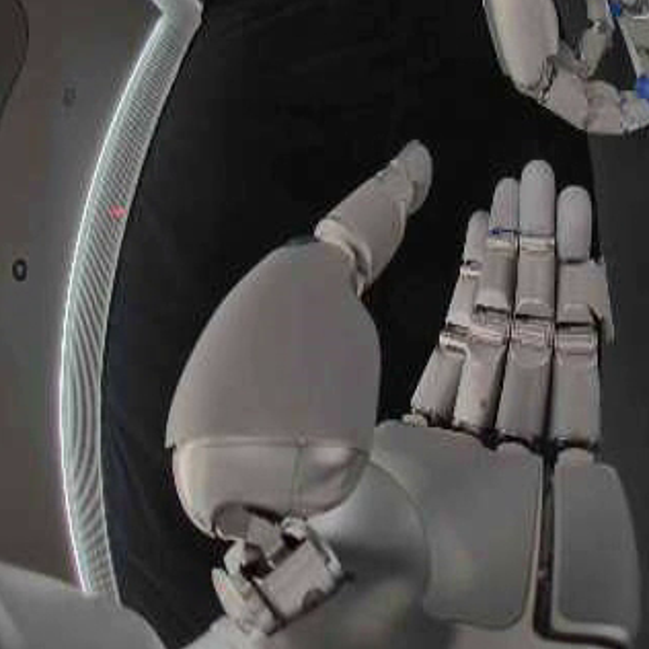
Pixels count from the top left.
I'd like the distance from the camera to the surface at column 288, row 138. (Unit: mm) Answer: 765
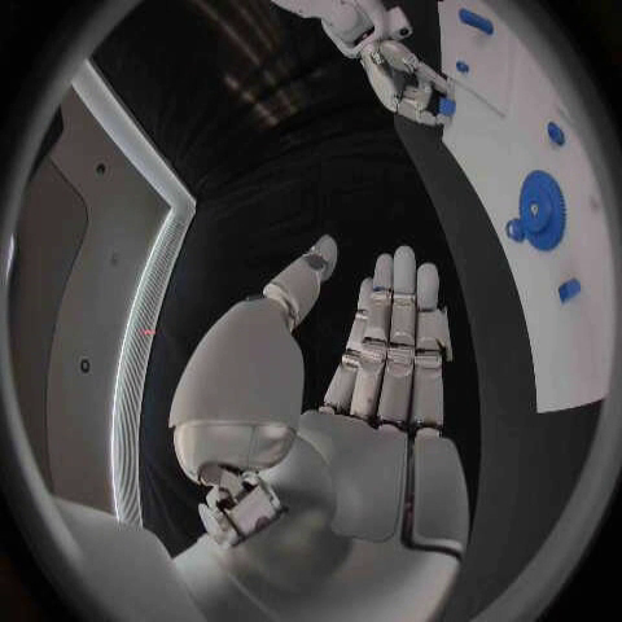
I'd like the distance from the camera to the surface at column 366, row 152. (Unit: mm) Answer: 825
